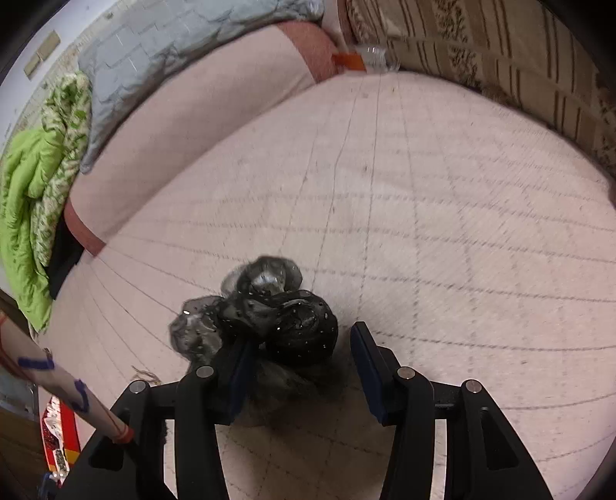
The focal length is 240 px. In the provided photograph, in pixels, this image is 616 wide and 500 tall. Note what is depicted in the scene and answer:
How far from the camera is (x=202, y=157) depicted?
385 millimetres

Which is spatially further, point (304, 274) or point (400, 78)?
point (400, 78)

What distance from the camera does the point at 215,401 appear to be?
6.5cm

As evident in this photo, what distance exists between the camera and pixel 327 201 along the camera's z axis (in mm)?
189

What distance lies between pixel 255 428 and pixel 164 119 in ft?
1.652

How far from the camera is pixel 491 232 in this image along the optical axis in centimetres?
12.1

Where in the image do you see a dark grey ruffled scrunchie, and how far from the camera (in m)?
[270, 308], 0.104 m

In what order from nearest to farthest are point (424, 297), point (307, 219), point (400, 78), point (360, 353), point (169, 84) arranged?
point (360, 353)
point (424, 297)
point (307, 219)
point (400, 78)
point (169, 84)

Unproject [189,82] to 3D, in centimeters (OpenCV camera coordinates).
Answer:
(-22.3, -35.7, 31.5)

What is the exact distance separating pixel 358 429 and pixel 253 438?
0.067 m

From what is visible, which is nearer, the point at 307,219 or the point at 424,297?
the point at 424,297

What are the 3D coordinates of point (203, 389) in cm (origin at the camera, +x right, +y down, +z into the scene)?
(-3.3, 4.0, 6.5)

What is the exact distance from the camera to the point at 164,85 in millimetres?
308

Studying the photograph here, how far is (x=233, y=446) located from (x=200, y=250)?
18.2 cm

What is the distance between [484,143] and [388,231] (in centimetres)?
15.3

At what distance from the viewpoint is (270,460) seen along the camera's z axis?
0.107 meters

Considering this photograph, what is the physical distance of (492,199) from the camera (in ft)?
0.430

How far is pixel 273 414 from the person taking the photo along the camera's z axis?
0.123 metres
